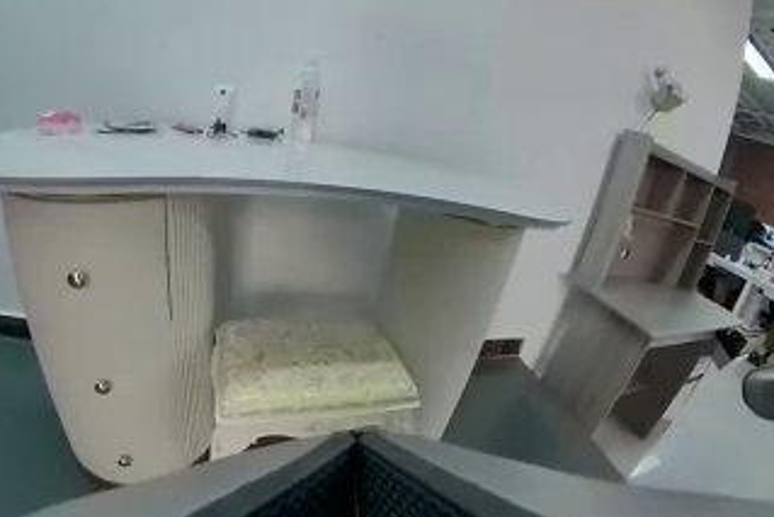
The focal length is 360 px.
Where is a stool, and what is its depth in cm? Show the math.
Pixel: (311, 360)
Opposite edges: (215, 389), (403, 364)
Span in the image = √((403 − 215)² + (389 − 364)²) = 190 px
True span ≈ 33.0 cm
Depth = focal length × true span / span in the image = 360 × 33.0 / 190 = 62.5 cm
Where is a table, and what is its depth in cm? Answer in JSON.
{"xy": [420, 202], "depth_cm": 57.5}
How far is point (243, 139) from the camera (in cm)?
80.7
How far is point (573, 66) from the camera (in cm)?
98.8
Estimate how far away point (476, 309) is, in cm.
73.8
